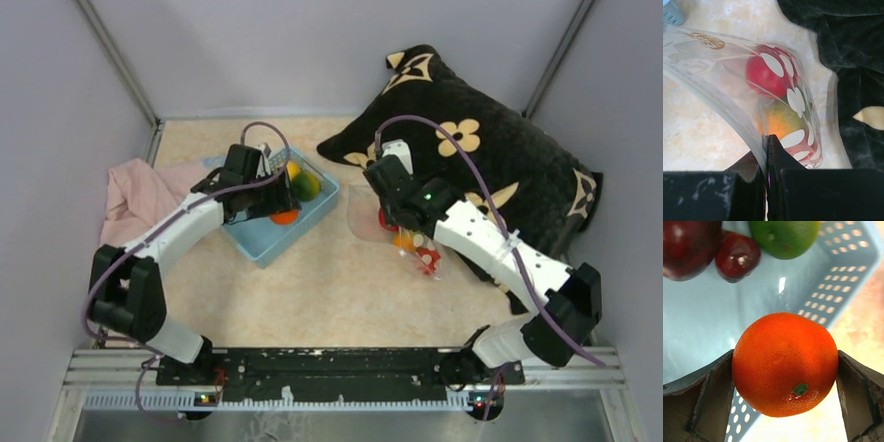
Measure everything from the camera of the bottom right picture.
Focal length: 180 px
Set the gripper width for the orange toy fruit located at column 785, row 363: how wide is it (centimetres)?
6.6 centimetres
